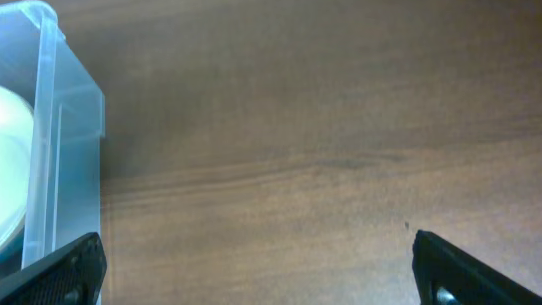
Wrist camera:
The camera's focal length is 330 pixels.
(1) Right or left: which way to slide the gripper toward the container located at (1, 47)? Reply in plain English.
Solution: For the container located at (1, 47), it's left.
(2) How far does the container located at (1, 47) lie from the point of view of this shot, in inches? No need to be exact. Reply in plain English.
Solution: Maybe 14 in.
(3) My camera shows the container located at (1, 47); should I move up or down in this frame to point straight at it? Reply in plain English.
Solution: Move the hand up.
